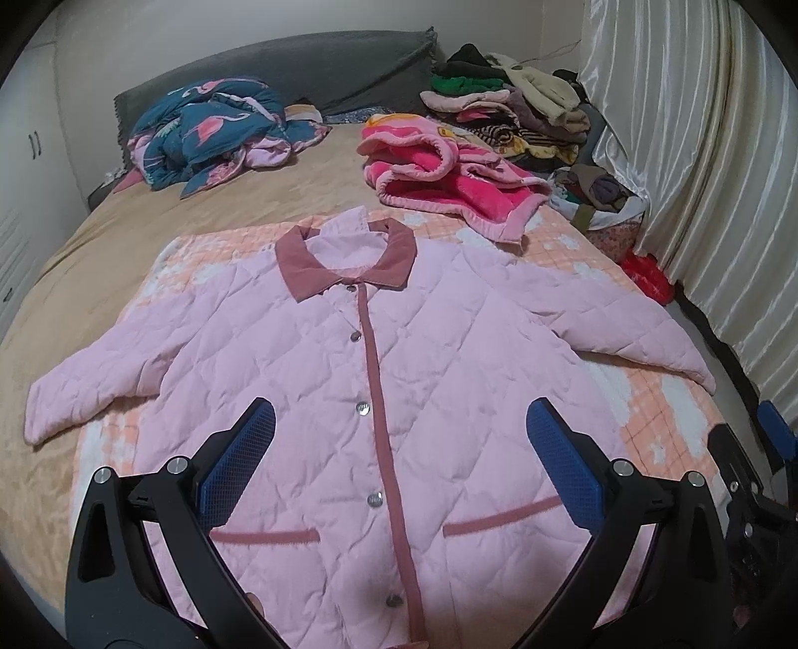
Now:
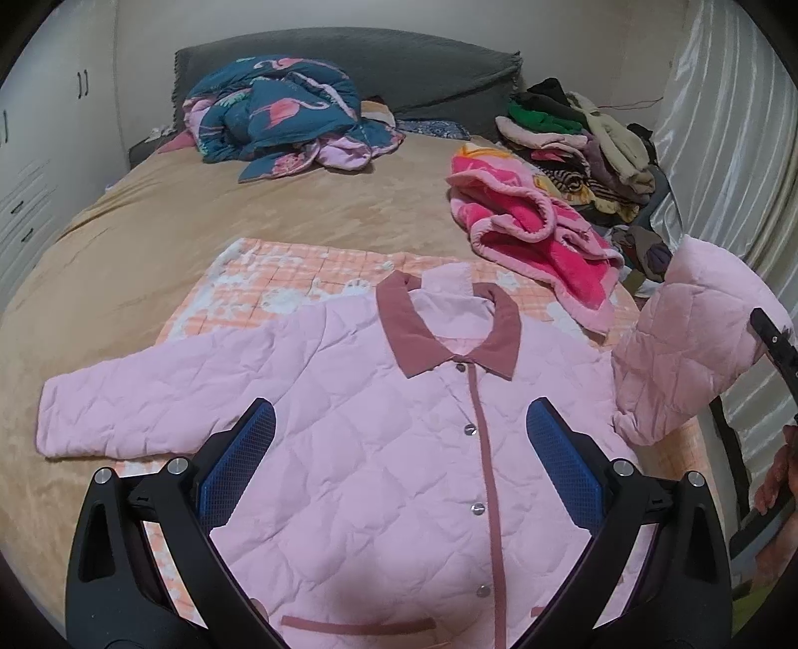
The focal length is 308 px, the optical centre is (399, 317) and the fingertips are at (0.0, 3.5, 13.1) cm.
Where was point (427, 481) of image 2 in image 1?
[310, 384]
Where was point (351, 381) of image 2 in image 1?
[251, 313]
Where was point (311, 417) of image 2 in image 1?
[216, 346]
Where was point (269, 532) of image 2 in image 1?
[175, 441]
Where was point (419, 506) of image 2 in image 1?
[302, 407]
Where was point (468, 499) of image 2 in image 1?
[349, 397]
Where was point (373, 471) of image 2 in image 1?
[263, 381]
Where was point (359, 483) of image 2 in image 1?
[252, 393]
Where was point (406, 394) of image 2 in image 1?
[297, 315]
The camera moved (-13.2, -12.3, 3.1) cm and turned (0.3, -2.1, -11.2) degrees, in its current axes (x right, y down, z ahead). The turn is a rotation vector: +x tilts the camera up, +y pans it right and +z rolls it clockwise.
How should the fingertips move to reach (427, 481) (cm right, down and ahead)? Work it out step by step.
Match in image 1: (310, 384)
Lens distortion: too large to triangulate
Estimated depth: about 30.3 cm
Right of the camera: about 3.1 cm
Down from the camera: about 18.0 cm
Offset = (right, down, depth) - fingertips = (3.1, 18.0, 30.3) - (0.0, 3.5, 13.1) = (3.1, 14.5, 17.2) cm
If I closed now, would that point be between the fingertips? no
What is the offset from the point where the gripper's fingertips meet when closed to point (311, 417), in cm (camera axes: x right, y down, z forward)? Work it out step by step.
Match in image 1: (216, 346)
Lens distortion: too large to triangulate
Estimated depth: about 33.6 cm
Right of the camera: about -10.3 cm
Down from the camera: about 11.7 cm
Offset = (right, down, depth) - fingertips = (-10.3, 11.7, 33.6) - (0.0, 3.5, 13.1) = (-10.3, 8.2, 20.5) cm
If I closed now, would that point be between the fingertips? no
